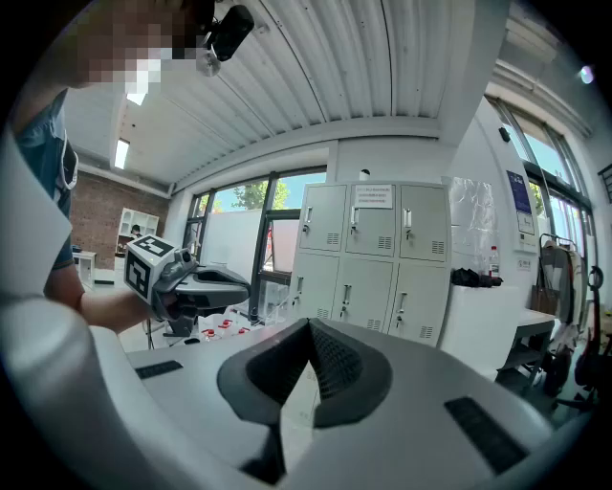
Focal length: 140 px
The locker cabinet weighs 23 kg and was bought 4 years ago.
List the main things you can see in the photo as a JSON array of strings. ["person", "hand-held device with black-and-white markers", "gripper fingers", "locker cabinet", "windows", "bottle", "hanging clothes", "ceiling light", "brick wall", "paper notice"]
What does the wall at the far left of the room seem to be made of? Brick
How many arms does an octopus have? An octopus has eight arms.
Which would the camera see as farther away: point (276, 148) or the lockers @ (373, 263)? point (276, 148)
Who is nearer to the camera, point (182, 286) or point (299, 315)? point (182, 286)
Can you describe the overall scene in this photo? The photo is a fisheye view of a bright indoor room, with a gripper's black textured fingers at the bottom and a person on the left using a hand-held device with black-and-white markers. Behind them are a pale metal cabinet with several doors, large dark-framed windows and a brick wall. Clothes hang on a rack at the right.
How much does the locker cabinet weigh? The locker cabinet weighs 23 kg.
